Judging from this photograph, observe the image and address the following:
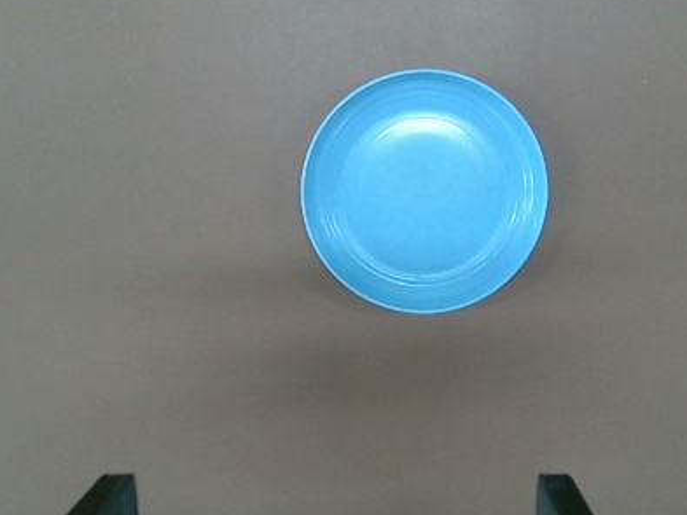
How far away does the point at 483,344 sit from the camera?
58.3 centimetres

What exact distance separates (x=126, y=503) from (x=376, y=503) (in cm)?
50.3

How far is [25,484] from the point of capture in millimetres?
640

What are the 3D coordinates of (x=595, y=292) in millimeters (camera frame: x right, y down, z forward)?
(215, 30, 567)

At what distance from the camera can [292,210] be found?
0.571m

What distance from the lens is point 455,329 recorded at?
1.910ft

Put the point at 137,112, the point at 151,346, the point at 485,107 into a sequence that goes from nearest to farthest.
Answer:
the point at 485,107, the point at 137,112, the point at 151,346

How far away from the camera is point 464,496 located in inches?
24.10

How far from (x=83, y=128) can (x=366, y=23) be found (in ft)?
0.820

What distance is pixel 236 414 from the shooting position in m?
0.612

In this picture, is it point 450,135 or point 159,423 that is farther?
point 159,423

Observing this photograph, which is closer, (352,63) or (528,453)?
(352,63)

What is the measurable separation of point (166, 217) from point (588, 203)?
35.4 cm

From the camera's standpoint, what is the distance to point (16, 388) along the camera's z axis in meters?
0.622

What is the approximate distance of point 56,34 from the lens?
556 millimetres

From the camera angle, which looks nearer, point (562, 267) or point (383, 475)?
point (562, 267)

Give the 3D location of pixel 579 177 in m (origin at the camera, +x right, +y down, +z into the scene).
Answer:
(0.196, -0.067, 0.549)

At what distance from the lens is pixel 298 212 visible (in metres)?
0.571

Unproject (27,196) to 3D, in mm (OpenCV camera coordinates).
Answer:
(-267, -52, 585)

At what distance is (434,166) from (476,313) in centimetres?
13.1

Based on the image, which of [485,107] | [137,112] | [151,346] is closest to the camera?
[485,107]

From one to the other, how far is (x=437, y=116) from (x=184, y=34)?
21.6cm

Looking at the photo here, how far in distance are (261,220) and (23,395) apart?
269 mm
